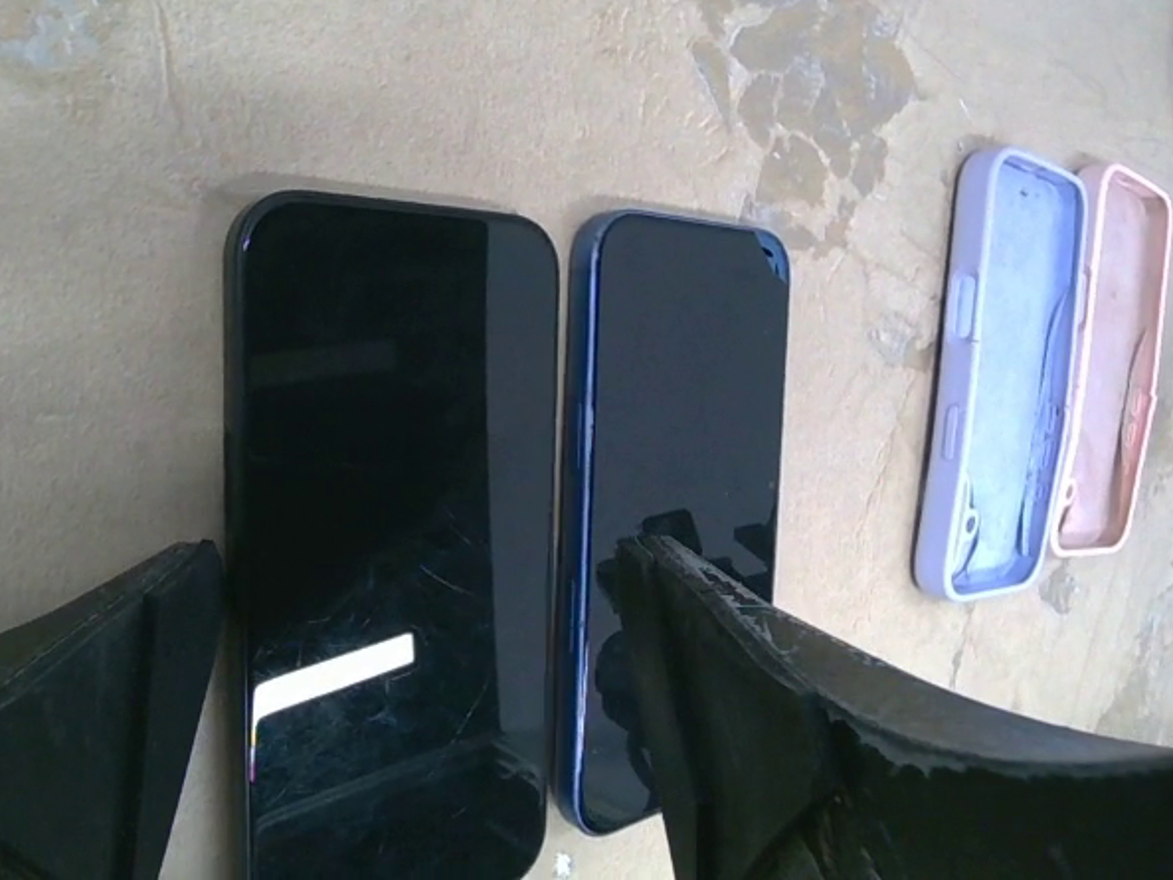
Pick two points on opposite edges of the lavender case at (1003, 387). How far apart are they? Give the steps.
True size ~ 15.5 cm
Endpoints: (980, 597), (1030, 155)
Size in the image = sqrt((1030 - 980)**2 + (597 - 155)**2) = 445 px
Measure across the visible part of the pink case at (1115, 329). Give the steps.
True size ~ 15.9 cm
Endpoints: (1096, 555), (1129, 169)
Size in the image = sqrt((1129 - 1096)**2 + (555 - 169)**2) = 387 px
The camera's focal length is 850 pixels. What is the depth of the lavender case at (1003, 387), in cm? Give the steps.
Distance = focal length * true size / size in the image = 850 * 15.5 / 445 = 29.6 cm
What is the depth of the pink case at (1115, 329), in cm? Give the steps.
Distance = focal length * true size / size in the image = 850 * 15.9 / 387 = 34.9 cm
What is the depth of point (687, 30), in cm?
20.3
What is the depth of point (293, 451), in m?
0.153
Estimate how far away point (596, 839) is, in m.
0.215
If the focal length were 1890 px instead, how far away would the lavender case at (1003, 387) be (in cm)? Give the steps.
Distance = focal length * true size / size in the image = 1890 * 15.5 / 445 = 65.8 cm
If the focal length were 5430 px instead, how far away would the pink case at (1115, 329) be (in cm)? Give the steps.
Distance = focal length * true size / size in the image = 5430 * 15.9 / 387 = 223.1 cm
